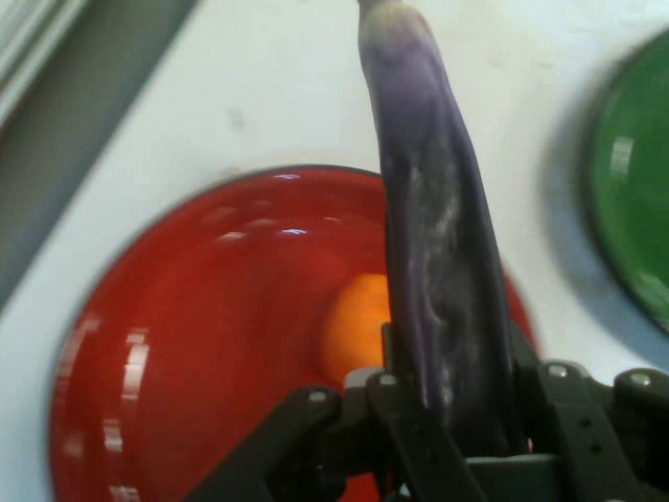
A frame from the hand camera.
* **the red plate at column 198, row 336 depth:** 0.348m
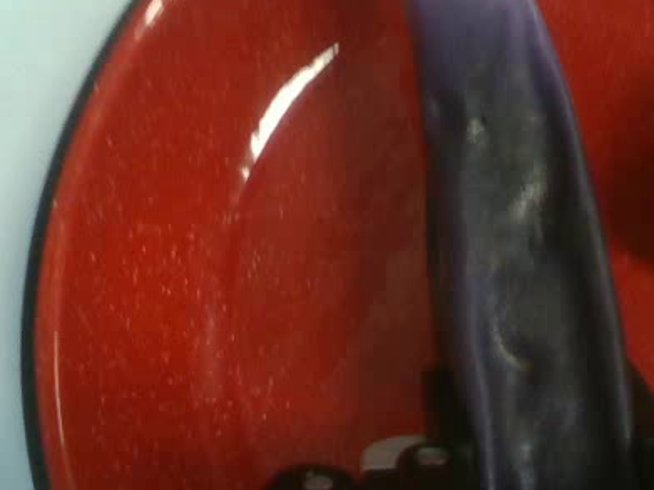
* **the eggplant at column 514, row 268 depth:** 0.162m
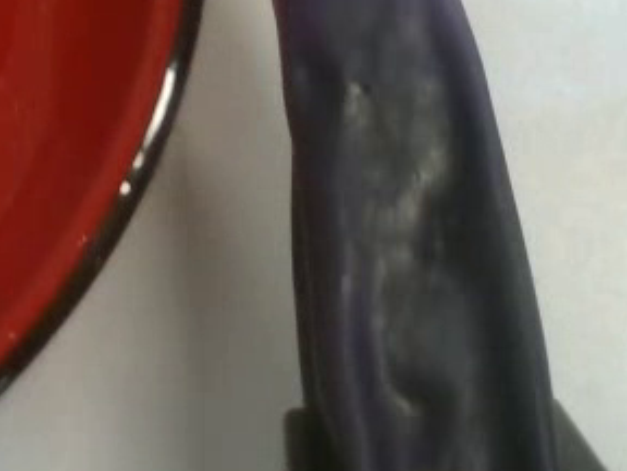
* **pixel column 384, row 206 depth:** 0.165m
